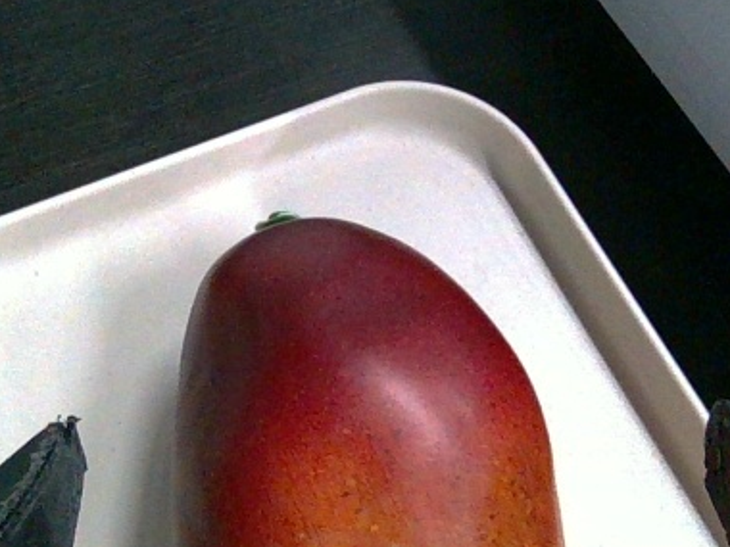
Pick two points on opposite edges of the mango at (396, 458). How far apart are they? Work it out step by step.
Actual size ≈ 5.5 cm
Endpoints: (183, 458), (552, 458)
Size in pixels = 552 - 183 = 369 px
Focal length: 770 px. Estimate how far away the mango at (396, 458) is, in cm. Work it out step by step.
Depth = focal length × actual size / size in pixels = 770 × 5.5 / 369 = 11.5 cm
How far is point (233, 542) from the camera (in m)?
0.102
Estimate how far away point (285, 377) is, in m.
0.113
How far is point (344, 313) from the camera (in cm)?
11.9
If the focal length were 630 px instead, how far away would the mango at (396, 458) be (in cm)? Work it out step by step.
Depth = focal length × actual size / size in pixels = 630 × 5.5 / 369 = 9.4 cm
